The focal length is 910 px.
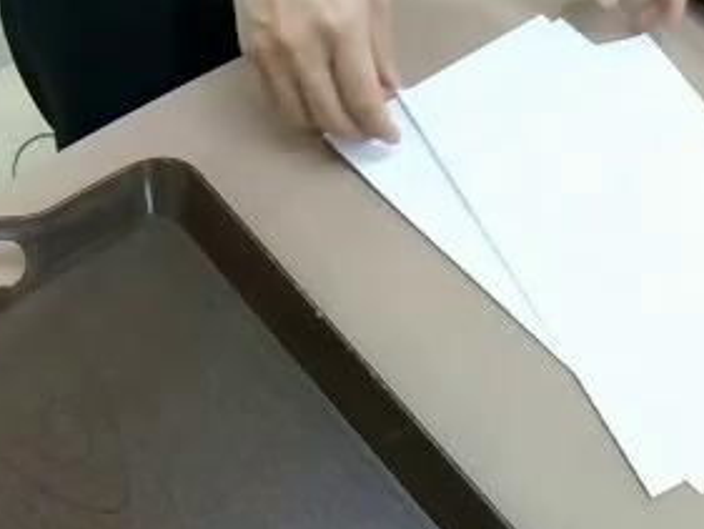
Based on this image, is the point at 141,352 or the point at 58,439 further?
the point at 141,352

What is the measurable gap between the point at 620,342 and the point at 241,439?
0.215 m

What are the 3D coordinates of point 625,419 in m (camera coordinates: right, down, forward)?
(0.145, 0.081, 0.461)

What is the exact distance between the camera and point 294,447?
430 millimetres

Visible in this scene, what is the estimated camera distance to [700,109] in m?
0.603

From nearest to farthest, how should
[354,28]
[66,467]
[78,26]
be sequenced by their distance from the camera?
[66,467], [354,28], [78,26]

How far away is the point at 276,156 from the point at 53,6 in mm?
292

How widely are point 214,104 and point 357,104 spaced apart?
0.338 ft

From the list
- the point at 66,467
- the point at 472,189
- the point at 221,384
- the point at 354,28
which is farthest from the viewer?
the point at 472,189

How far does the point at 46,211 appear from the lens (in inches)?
18.58

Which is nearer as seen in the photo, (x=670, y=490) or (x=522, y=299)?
(x=670, y=490)

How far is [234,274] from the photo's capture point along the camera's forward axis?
47.5 centimetres

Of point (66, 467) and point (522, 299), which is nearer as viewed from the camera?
point (66, 467)

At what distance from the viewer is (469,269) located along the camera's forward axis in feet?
1.654

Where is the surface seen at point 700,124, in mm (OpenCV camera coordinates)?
(239, -103, 595)

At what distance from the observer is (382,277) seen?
1.626 feet

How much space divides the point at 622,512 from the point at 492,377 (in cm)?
9.8

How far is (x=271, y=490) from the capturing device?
0.417 metres

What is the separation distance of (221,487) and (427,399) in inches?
4.50

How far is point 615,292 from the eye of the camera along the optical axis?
506 mm

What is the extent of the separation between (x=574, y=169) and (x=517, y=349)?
0.460ft

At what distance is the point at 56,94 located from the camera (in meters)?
0.785

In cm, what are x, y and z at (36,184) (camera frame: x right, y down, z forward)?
(-18.4, -5.0, 50.7)
